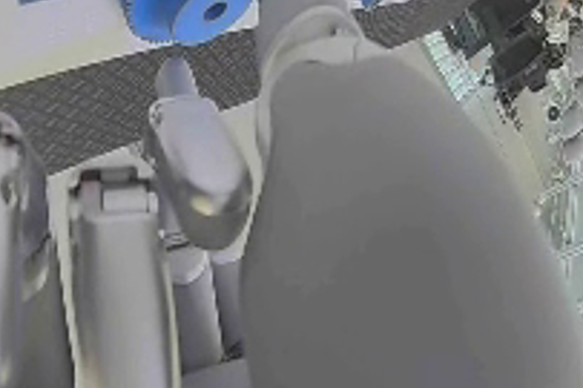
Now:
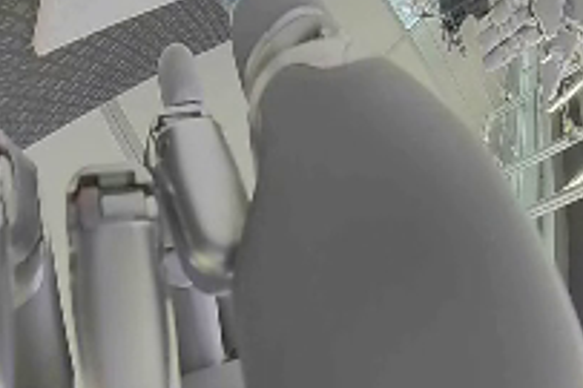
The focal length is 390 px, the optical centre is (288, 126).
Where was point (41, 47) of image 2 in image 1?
out of view
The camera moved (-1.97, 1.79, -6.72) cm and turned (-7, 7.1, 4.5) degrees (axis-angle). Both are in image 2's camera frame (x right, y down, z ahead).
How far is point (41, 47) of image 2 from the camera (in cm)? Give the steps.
In image 1: out of view, so can't triangulate
Estimated depth ≈ 16.5 cm
